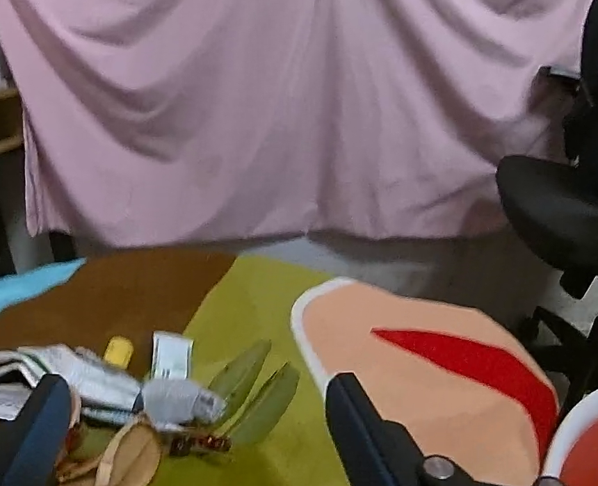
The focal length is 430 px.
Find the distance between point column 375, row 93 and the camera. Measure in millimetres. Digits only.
905

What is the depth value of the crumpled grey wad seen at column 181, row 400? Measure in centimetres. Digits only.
17.0

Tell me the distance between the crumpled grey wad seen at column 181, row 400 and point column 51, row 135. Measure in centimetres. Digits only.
98.0

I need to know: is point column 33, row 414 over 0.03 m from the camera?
Yes.

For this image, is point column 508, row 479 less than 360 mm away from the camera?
Yes.

